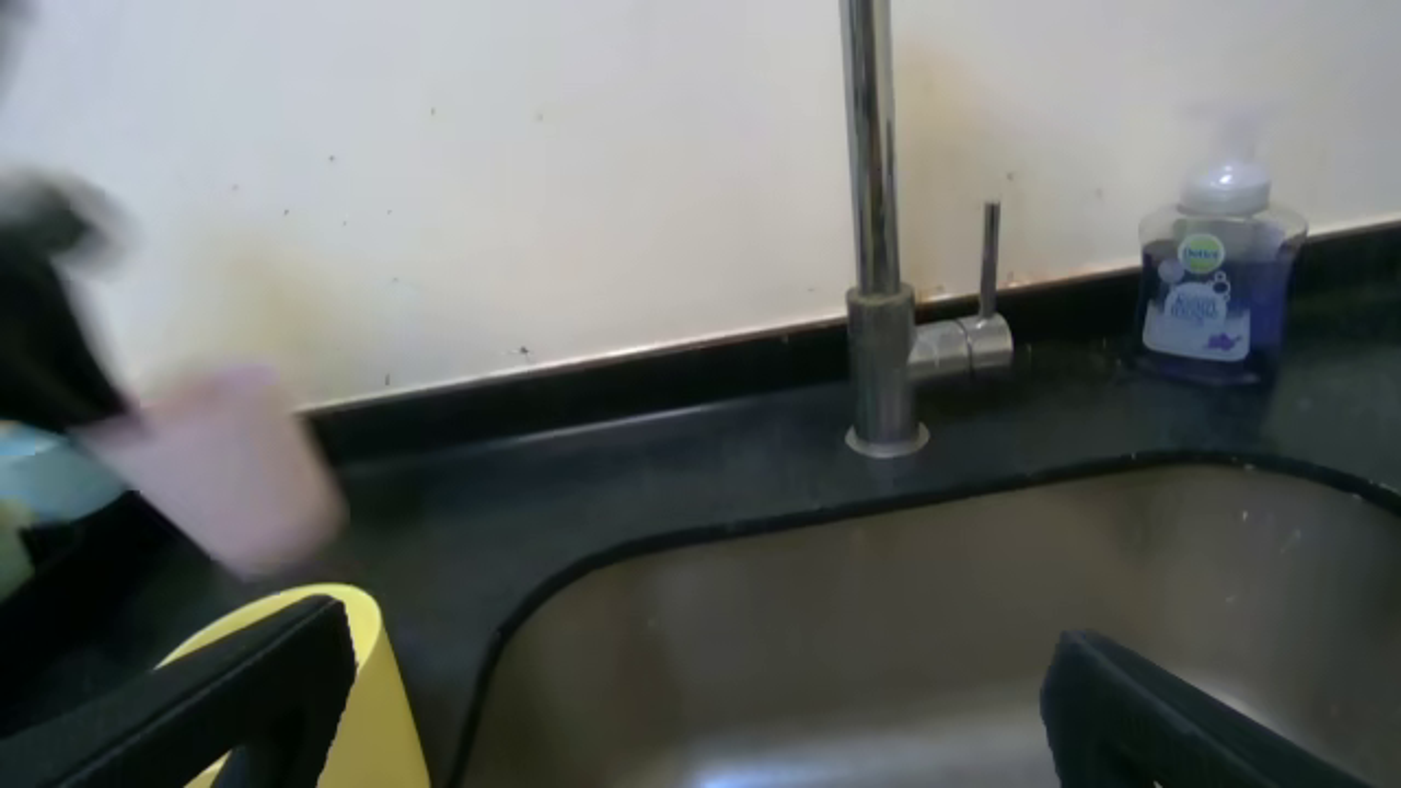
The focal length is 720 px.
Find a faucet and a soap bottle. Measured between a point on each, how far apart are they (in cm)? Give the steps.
Faucet: at (907, 357), depth ~ 41.1 cm
Soap bottle: at (1222, 239), depth ~ 43.5 cm
Offset across the image ~ 21.4 cm
Depth offset = 43.5 - 41.1 = 2.4 cm
Straight-line distance = sqrt(offset across the image**2 + depth offset**2) = sqrt(21.4**2 + 2.4**2) = 21.5 cm
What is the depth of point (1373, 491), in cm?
35.2
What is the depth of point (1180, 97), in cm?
47.0
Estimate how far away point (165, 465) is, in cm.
31.9
